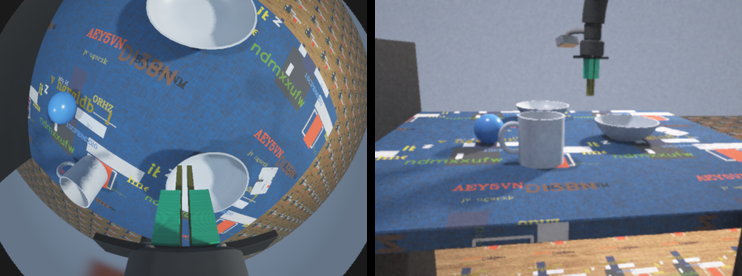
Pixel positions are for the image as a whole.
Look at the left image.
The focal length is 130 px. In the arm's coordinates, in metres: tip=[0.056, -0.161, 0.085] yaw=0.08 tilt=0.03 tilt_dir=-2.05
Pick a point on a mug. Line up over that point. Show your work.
Mug: at (84, 178)
Spot straight below the gripper: (184, 137)
Error right in the image ≈ -0.199 m
Error up in the image ≈ -0.059 m
Image right, in the arm's axes = (cos(yaw), sin(yaw)) = (cos(0.08), sin(0.08)) = (0.997, 0.080)
Image up, in the arm's axes = (-sin(yaw), cos(yaw)) = (-0.080, 0.997)
Move = error right × image right + error up × image up = -0.199 × (0.997, 0.080) + (-0.059) × (-0.080, 0.997) = (-0.194, -0.075) m
Target = tip + move = (0.056, -0.161) + (-0.194, -0.075) = (-0.138, -0.236) m
Distance to move = √((-0.194)² + (-0.075)²) = 0.208 m
Lined up to begin with (within 0.02 m)? 0.208 ≥ 0.02, so no
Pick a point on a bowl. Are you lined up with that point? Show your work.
Bowl: at (213, 178)
Spot straight below the gripper: (184, 137)
Error right in the image ≈ 0.060 m
Error up in the image ≈ -0.091 m
Image right, in the arm's axes = (cos(yaw), sin(yaw)) = (cos(0.08), sin(0.08)) = (0.997, 0.080)
Image up, in the arm's axes = (-sin(yaw), cos(yaw)) = (-0.080, 0.997)
Move = error right × image right + error up × image up = 0.060 × (0.997, 0.080) + (-0.091) × (-0.080, 0.997) = (0.067, -0.086) m
Target = tip + move = (0.056, -0.161) + (0.067, -0.086) = (0.123, -0.247) m
Distance to move = √(0.067² + (-0.086)²) = 0.109 m
Lined up (within 0.02 m)? 0.109 ≥ 0.02, so no
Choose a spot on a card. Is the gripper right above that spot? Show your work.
Card: at (263, 180)
Spot straight below the gripper: (184, 137)
Error right in the image ≈ 0.197 m
Error up in the image ≈ -0.119 m
Image right, in the arm's axes = (cos(yaw), sin(yaw)) = (cos(0.08), sin(0.08)) = (0.997, 0.080)
Image up, in the arm's axes = (-sin(yaw), cos(yaw)) = (-0.080, 0.997)
Move = error right × image right + error up × image up = 0.197 × (0.997, 0.080) + (-0.119) × (-0.080, 0.997) = (0.206, -0.103) m
Target = tip + move = (0.056, -0.161) + (0.206, -0.103) = (0.262, -0.264) m
Distance to move = √(0.206² + (-0.103)²) = 0.230 m
Lined up (within 0.02 m)? 0.230 ≥ 0.02, so no
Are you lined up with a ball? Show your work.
Ball: at (61, 108)
Spot straight below the gripper: (184, 137)
Error right in the image ≈ -0.219 m
Error up in the image ≈ 0.080 m
Image right, in the arm's axes = (cos(yaw), sin(yaw)) = (cos(0.08), sin(0.08)) = (0.997, 0.080)
Image up, in the arm's axes = (-sin(yaw), cos(yaw)) = (-0.080, 0.997)
Move = error right × image right + error up × image up = -0.219 × (0.997, 0.080) + 0.080 × (-0.080, 0.997) = (-0.225, 0.062) m
Target = tip + move = (0.056, -0.161) + (-0.225, 0.062) = (-0.169, -0.099) m
Distance to move = √((-0.225)² + 0.062²) = 0.233 m
Lined up (within 0.02 m)? 0.233 ≥ 0.02, so no
